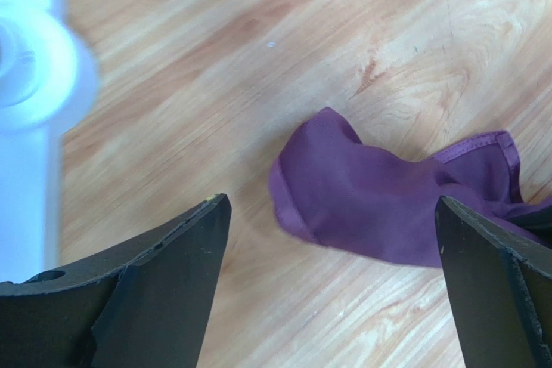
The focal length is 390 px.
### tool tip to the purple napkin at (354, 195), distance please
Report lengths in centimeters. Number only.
4.4

